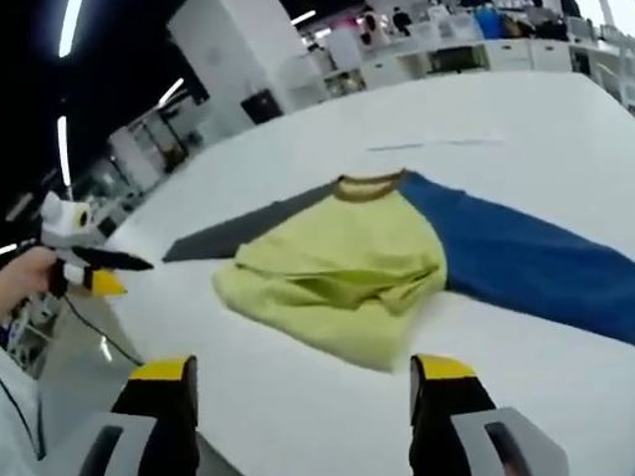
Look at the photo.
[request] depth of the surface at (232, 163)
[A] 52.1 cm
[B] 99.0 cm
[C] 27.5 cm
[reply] [B] 99.0 cm
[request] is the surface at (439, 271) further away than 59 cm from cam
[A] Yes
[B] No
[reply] [B] No
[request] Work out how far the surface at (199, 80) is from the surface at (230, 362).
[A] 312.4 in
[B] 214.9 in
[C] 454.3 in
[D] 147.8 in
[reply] [D] 147.8 in
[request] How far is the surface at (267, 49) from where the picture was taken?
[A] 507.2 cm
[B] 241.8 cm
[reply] [B] 241.8 cm
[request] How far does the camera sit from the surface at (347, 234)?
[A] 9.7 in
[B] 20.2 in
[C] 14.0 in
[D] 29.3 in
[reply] [C] 14.0 in
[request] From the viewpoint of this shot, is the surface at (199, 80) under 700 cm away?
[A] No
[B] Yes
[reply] [B] Yes
